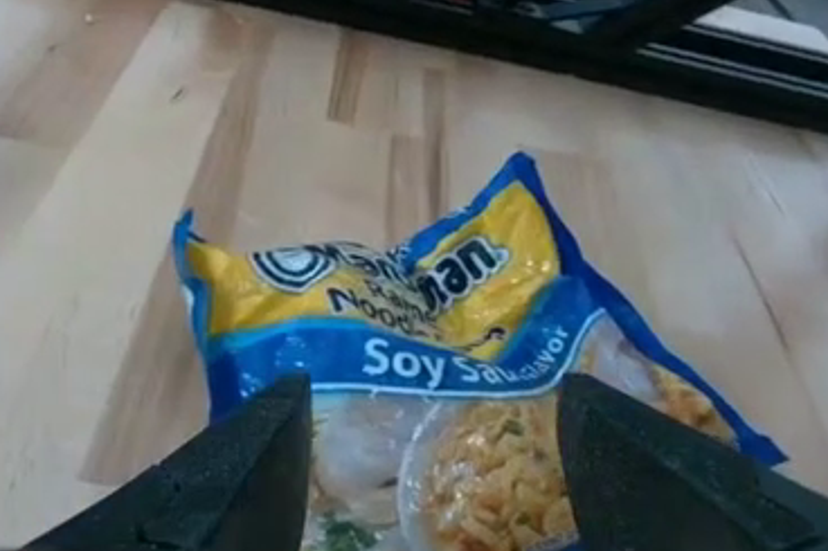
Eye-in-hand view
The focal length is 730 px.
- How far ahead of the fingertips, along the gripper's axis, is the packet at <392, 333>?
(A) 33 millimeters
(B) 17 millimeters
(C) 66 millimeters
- (C)
